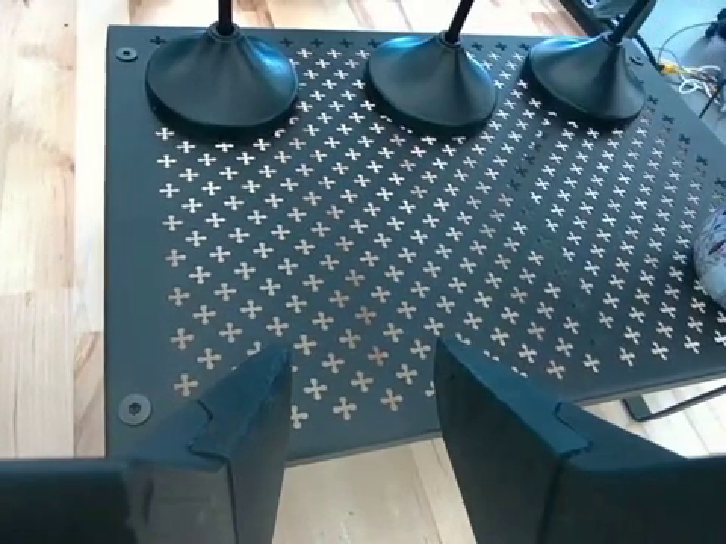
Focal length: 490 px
Operator: How far is the perforated box near (449,259) from the end effector fingertips? Measure in centimetres.
Robot: Approximately 10.0 centimeters
